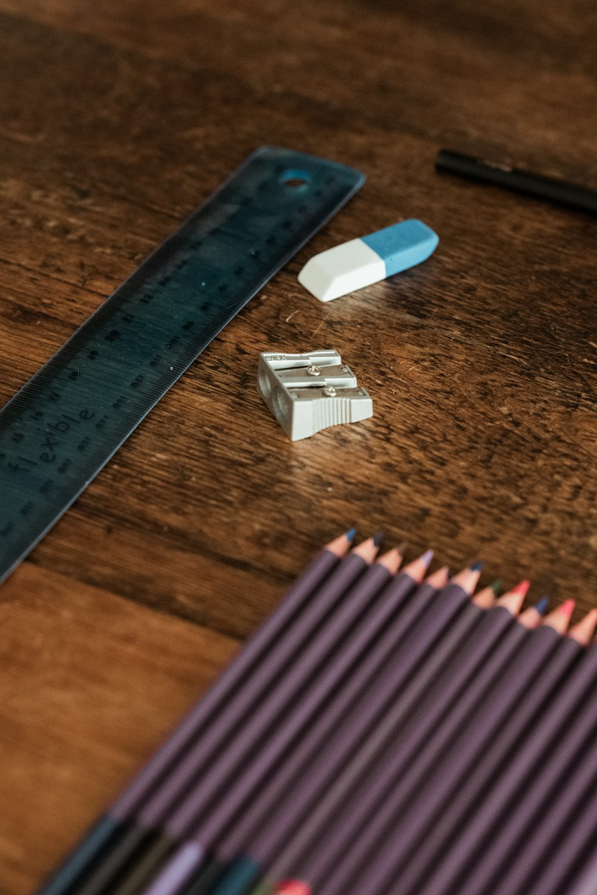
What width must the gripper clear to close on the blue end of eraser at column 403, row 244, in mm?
16 mm
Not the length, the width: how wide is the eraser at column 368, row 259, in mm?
15 mm
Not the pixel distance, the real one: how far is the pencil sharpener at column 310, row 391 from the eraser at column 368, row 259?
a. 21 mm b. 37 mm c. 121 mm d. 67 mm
d.
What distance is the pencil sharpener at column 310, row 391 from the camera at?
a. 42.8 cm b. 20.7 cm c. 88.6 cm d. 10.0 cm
a.
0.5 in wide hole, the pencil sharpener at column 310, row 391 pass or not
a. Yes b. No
b.
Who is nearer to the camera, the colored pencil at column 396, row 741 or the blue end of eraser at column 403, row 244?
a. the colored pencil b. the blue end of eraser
a.
